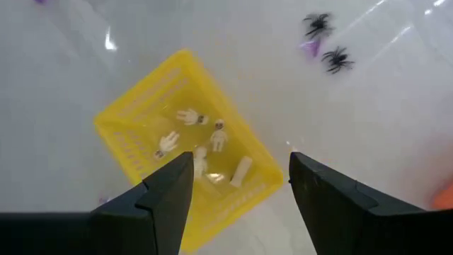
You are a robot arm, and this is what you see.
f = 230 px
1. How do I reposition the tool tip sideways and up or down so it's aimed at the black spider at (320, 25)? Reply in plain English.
The planar move that aligns the end effector with the black spider at (320, 25) is 3.8 in right and 2.8 in up.
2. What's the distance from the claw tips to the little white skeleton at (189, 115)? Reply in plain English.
The distance separating the little white skeleton at (189, 115) from the fingertips is 6.0 in.
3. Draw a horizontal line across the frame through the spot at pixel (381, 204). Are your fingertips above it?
Yes.
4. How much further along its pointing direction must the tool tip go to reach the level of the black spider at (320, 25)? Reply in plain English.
The approach depth from the fingertips to the black spider at (320, 25) is about 7.3 in.
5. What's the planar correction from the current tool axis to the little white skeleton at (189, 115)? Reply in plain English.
In the gripper's own frame, pointing the fingers straight at the little white skeleton at (189, 115) calls for a shift of 1.9 in left and 0.9 in down.
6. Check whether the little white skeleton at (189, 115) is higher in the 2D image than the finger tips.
Yes.
